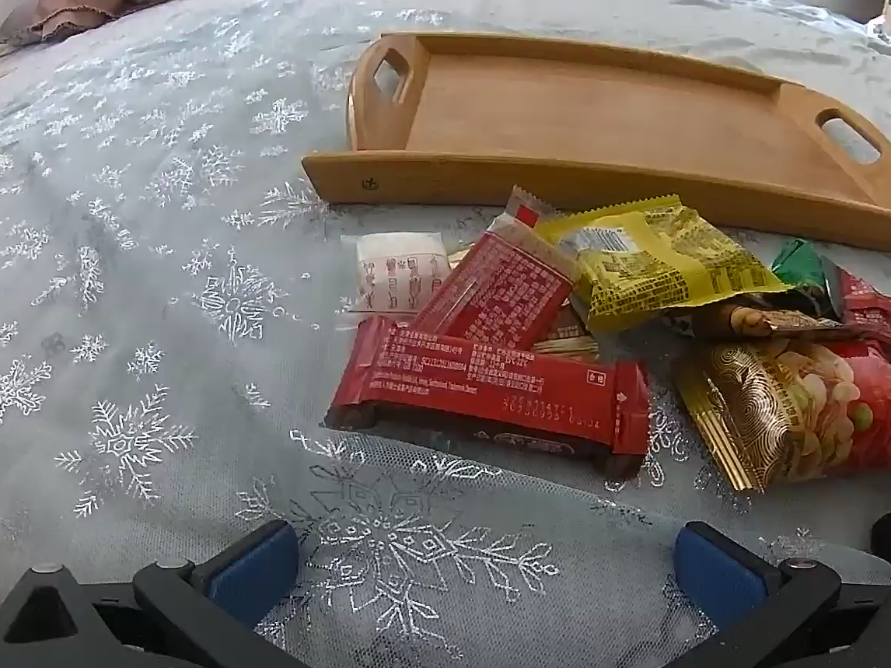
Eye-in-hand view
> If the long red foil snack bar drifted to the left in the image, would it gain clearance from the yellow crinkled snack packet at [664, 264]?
yes
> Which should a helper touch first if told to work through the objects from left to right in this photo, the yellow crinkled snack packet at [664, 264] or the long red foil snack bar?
the long red foil snack bar
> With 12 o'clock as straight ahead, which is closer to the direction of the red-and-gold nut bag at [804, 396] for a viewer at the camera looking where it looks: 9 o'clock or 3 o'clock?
3 o'clock
